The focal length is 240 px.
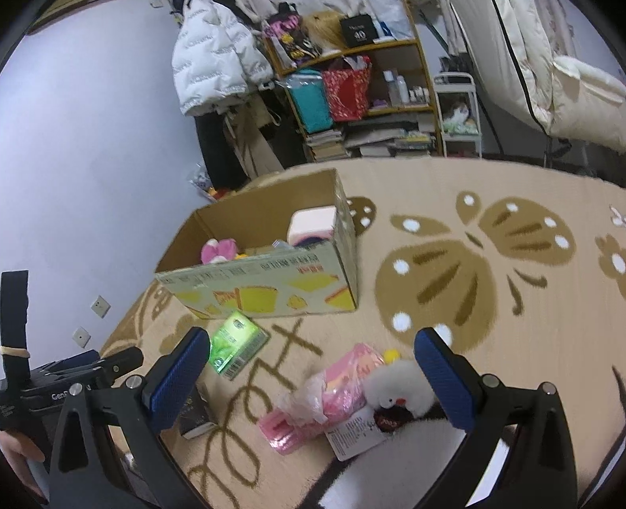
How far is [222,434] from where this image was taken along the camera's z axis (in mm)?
201

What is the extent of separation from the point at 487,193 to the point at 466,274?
0.19 metres

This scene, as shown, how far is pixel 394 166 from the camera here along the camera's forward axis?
0.50m

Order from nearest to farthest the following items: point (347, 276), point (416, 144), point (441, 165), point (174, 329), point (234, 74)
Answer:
point (347, 276) → point (174, 329) → point (441, 165) → point (234, 74) → point (416, 144)

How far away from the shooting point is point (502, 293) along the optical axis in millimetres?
213

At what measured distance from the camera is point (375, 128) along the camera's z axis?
1.09 metres

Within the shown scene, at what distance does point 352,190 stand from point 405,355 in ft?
1.11

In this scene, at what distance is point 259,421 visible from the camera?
0.19m

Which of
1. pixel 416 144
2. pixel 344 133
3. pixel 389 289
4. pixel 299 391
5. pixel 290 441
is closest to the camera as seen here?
pixel 290 441

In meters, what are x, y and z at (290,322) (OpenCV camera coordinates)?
(-0.028, 0.084, 0.293)

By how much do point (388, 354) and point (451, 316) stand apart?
8.7cm

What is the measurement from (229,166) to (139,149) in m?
0.52

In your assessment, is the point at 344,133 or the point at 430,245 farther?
the point at 344,133

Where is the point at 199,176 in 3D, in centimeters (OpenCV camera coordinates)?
(-62.8, -43.3, 119.9)

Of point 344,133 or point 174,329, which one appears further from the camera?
point 344,133

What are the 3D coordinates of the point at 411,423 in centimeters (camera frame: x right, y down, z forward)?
(8.6, 14.8, 16.4)

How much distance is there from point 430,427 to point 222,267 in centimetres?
25.2

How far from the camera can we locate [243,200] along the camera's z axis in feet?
1.14

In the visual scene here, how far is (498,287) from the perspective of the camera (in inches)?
8.65

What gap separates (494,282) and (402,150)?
1051 mm

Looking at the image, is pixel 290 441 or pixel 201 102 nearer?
pixel 290 441

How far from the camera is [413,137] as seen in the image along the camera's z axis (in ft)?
3.34

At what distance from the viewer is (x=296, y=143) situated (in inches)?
50.28
